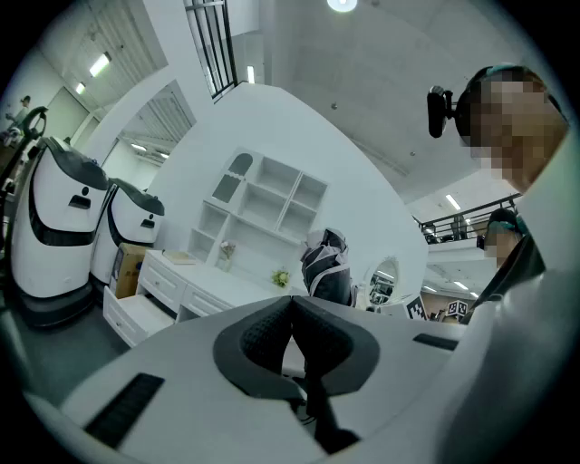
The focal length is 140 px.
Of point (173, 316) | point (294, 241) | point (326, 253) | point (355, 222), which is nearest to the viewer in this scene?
point (326, 253)

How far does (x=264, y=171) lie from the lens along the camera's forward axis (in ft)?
4.884

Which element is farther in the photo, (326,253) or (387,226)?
(387,226)

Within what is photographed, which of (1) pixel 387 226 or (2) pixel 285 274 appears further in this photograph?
(1) pixel 387 226

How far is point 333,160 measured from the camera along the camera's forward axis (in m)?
1.673

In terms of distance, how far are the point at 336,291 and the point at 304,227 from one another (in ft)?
4.231

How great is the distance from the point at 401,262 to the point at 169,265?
8.091ft

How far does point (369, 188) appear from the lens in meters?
1.679

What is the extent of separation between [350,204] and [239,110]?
87.55 inches

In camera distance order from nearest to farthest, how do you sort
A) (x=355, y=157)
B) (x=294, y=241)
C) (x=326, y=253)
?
(x=326, y=253) → (x=294, y=241) → (x=355, y=157)

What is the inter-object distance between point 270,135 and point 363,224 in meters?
1.692

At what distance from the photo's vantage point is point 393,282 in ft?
5.002

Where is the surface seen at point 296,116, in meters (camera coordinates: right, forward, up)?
(0.094, 1.761, 1.768)

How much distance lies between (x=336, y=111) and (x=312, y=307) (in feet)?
18.574

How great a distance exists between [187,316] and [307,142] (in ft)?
7.329

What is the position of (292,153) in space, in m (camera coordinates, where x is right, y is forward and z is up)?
(0.019, 1.615, 0.984)

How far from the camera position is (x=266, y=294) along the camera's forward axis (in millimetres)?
1129

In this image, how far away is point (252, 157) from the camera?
1275 mm

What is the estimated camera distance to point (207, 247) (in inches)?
52.01

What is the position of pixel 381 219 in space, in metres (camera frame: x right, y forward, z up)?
(1.210, 1.622, 0.143)

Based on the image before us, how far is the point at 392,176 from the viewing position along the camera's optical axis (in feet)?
14.745

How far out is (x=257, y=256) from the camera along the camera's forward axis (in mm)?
1373
